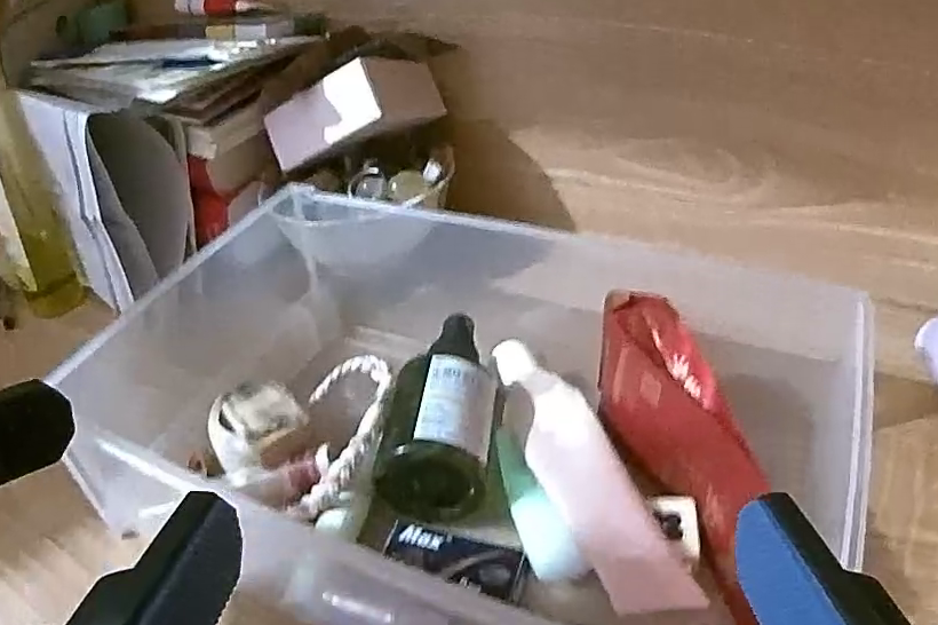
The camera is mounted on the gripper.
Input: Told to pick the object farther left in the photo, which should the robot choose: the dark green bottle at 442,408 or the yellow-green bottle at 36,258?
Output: the yellow-green bottle
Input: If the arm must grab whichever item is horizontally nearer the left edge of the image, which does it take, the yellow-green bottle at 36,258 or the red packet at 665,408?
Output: the yellow-green bottle
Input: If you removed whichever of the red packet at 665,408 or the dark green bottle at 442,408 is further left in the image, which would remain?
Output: the red packet
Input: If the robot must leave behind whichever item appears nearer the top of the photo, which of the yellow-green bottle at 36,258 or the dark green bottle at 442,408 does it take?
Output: the dark green bottle
